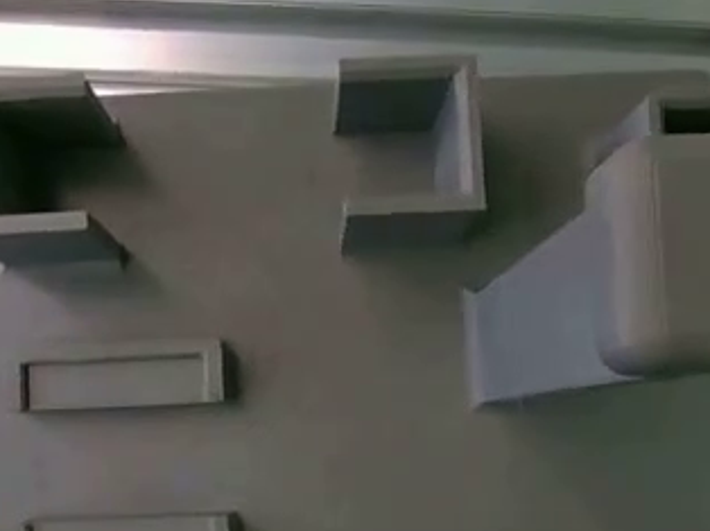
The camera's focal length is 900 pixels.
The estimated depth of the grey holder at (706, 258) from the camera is 11 cm.
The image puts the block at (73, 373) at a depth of 24 cm.
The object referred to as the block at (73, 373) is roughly 5 cm long.
